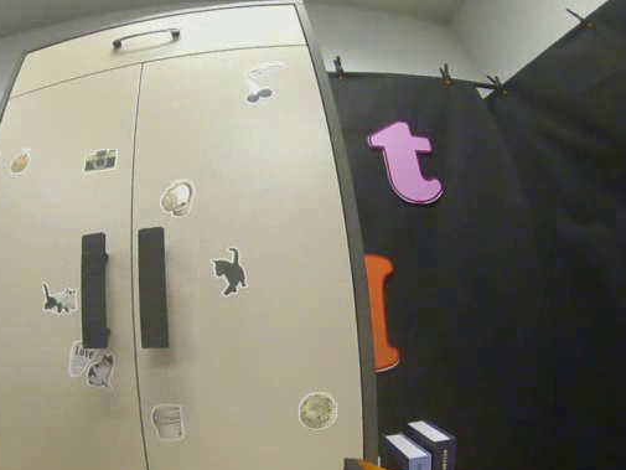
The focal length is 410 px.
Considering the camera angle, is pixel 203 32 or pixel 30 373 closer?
pixel 30 373

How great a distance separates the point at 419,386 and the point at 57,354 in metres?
0.83

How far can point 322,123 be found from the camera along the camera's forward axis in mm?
509

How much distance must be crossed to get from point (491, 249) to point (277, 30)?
81.7 cm

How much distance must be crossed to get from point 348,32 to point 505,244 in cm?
136.1

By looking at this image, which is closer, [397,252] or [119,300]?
[119,300]

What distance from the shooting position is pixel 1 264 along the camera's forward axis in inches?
16.25

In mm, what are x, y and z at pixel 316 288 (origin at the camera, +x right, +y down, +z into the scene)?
(5, 66, 436)

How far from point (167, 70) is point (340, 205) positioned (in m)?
0.35

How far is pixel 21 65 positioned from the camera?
53.2 centimetres

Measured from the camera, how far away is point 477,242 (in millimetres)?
1038

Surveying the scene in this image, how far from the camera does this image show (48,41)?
0.56m

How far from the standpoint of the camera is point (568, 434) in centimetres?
77.9

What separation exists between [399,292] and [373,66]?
107.6cm

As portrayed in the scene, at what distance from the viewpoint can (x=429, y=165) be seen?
1.11 metres

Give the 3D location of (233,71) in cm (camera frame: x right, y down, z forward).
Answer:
(-10.3, -27.9, 53.4)

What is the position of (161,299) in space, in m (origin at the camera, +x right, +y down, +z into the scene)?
(-0.153, 0.072, 0.376)

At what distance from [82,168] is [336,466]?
1.761ft

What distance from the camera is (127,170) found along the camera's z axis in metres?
0.47

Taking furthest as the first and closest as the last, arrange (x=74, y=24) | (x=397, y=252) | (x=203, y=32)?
(x=74, y=24) → (x=397, y=252) → (x=203, y=32)

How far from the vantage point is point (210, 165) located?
475 millimetres

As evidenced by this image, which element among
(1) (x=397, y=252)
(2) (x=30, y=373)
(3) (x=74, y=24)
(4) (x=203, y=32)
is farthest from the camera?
(3) (x=74, y=24)

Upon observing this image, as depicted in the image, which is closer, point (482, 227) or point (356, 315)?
point (356, 315)
